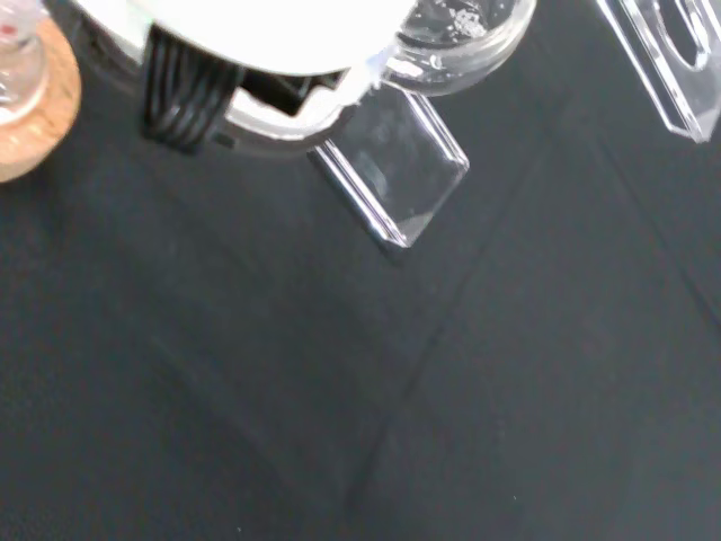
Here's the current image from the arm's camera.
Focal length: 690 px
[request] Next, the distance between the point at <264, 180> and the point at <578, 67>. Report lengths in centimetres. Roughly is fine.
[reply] approx. 35 centimetres
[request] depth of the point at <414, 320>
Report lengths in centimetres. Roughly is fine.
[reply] approx. 42 centimetres
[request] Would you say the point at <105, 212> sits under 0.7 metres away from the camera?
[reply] yes
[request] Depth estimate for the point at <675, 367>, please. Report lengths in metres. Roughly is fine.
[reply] approx. 0.61 metres
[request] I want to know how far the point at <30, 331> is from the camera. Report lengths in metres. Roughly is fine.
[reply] approx. 0.28 metres
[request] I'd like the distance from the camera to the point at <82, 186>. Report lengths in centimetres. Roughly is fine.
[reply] approx. 31 centimetres
